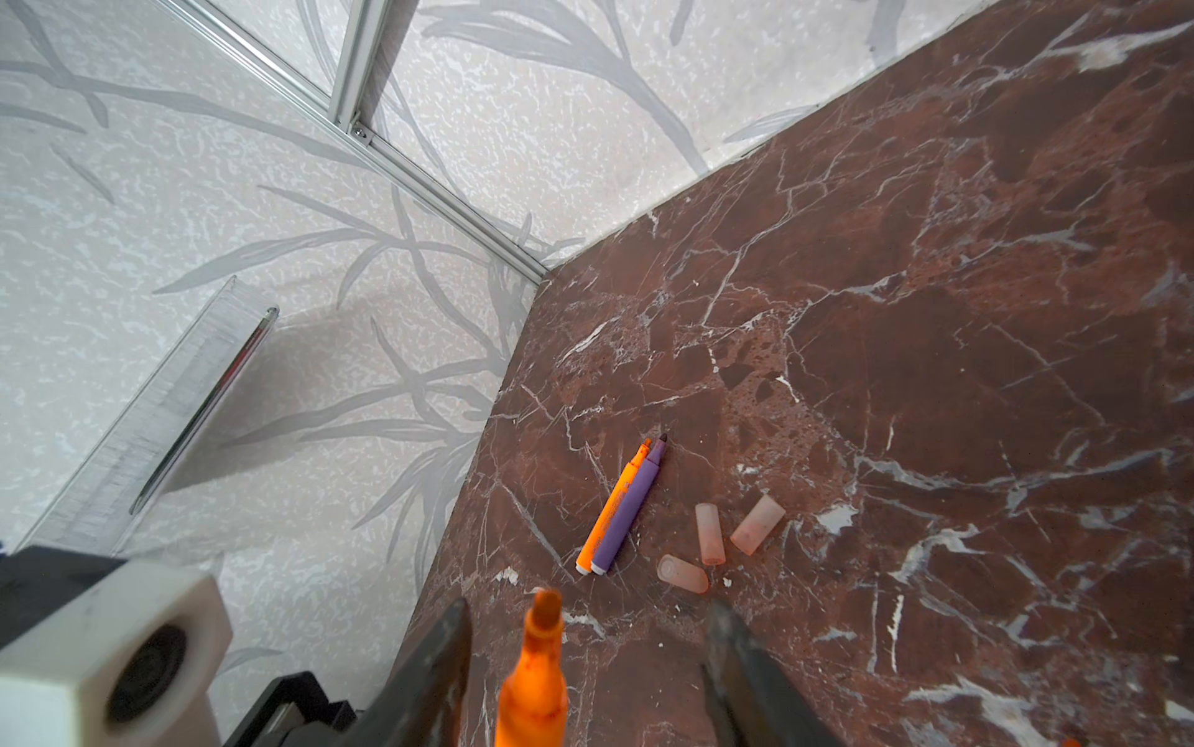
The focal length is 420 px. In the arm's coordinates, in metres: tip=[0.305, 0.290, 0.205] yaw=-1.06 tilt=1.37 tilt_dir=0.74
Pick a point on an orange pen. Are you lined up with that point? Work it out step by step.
Orange pen: pixel (644, 449)
Where the gripper would land if it went straight down: (908, 721)
Error right in the image ≈ -0.112 m
Error up in the image ≈ 0.192 m
Image right, in the arm's axes = (cos(yaw), sin(yaw)) = (cos(-1.06), sin(-1.06)) = (0.489, -0.872)
Image up, in the arm's axes = (-sin(yaw), cos(yaw)) = (0.872, 0.489)
Move = error right * image right + error up * image up = -0.112 * (0.489, -0.872) + 0.192 * (0.872, 0.489) = (0.113, 0.192) m
New position = tip + move = (0.305, 0.290) + (0.113, 0.192) = (0.418, 0.482) m
Length of the move = sqrt(0.113^2 + 0.192^2) = 0.223 m
Lined up (within 0.02 m)? 0.223 >= 0.02, so no
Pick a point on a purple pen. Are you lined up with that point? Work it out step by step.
Purple pen: pixel (636, 493)
Where the gripper would land if it went straight down: (908, 721)
Error right in the image ≈ -0.127 m
Error up in the image ≈ 0.157 m
Image right, in the arm's axes = (cos(yaw), sin(yaw)) = (cos(-1.06), sin(-1.06)) = (0.489, -0.872)
Image up, in the arm's axes = (-sin(yaw), cos(yaw)) = (0.872, 0.489)
Move = error right * image right + error up * image up = -0.127 * (0.489, -0.872) + 0.157 * (0.872, 0.489) = (0.075, 0.188) m
New position = tip + move = (0.305, 0.290) + (0.075, 0.188) = (0.380, 0.478) m
Length of the move = sqrt(0.075^2 + 0.188^2) = 0.202 m
Lined up (within 0.02 m)? 0.202 >= 0.02, so no
